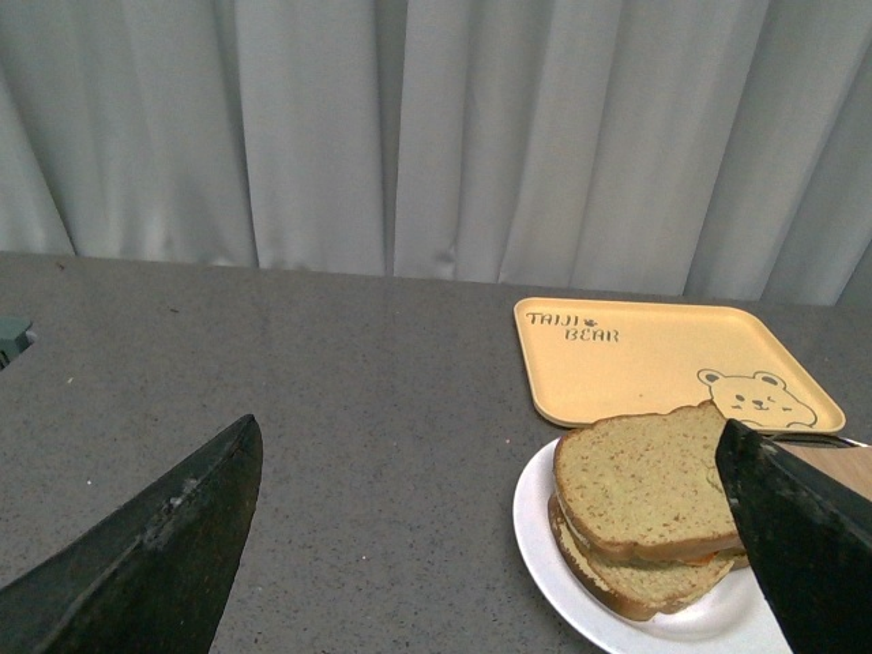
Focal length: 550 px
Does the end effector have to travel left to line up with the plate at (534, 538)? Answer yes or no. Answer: No
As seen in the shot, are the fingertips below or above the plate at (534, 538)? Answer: Above
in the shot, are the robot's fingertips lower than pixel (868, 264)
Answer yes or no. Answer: Yes
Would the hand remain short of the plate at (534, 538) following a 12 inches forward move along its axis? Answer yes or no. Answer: No
